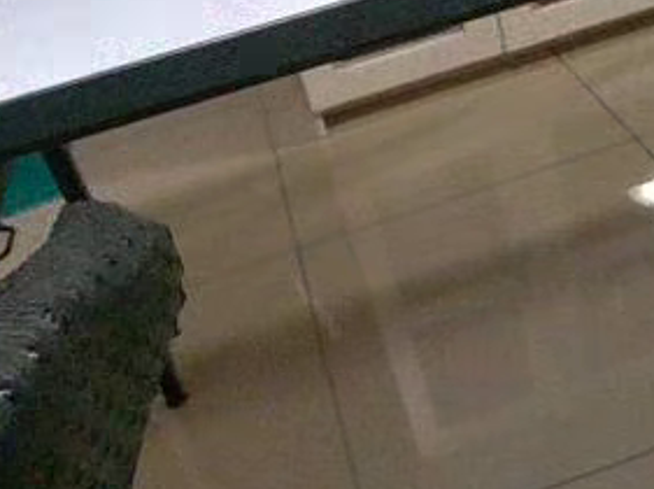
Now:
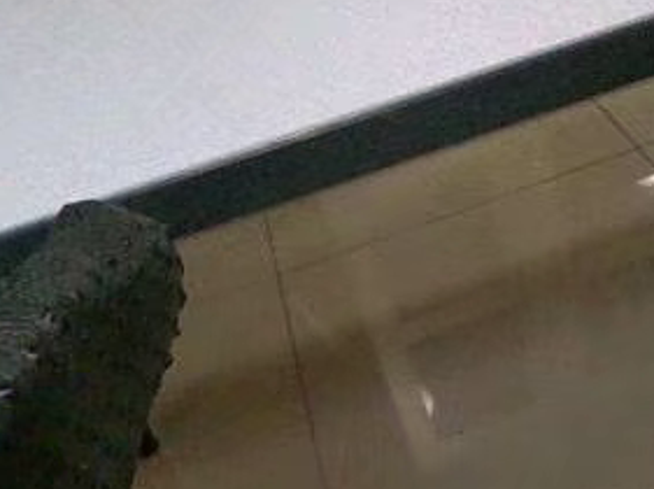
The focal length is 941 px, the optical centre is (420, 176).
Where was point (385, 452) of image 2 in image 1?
[398, 403]
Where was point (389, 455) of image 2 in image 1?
[403, 405]
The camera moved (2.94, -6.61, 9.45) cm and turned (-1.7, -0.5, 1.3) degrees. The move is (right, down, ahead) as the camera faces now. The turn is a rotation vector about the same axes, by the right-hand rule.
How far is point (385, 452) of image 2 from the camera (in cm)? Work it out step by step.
Same point in image 1: (398, 403)
Lens distortion: small
With the camera's turn undone = (398, 403) rotated by (1.7, 0.5, -1.3) degrees = (411, 374)
Parallax in y = 374 - 452 = -78 px
Pixels from centre = 374 - 176 = 198 px
Depth = (focal length · move down - pixels from centre · move ahead) / parallax = (941 · (-6.61) - 198 · 9.45) / (-78) = (-6220.01 - 1871.1) / (-78) = -8091.11 / (-78) = 103.7 cm
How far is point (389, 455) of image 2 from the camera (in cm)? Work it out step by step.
Same point in image 1: (403, 405)
Lens distortion: small
With the camera's turn undone = (403, 405) rotated by (1.7, 0.5, -1.3) degrees = (416, 376)
Parallax in y = 376 - 455 = -79 px
Pixels from centre = 376 - 176 = 200 px
Depth = (focal length · move down - pixels from centre · move ahead) / parallax = (941 · (-6.61) - 200 · 9.45) / (-79) = (-6220.01 - 1890) / (-79) = -8110.01 / (-79) = 102.7 cm
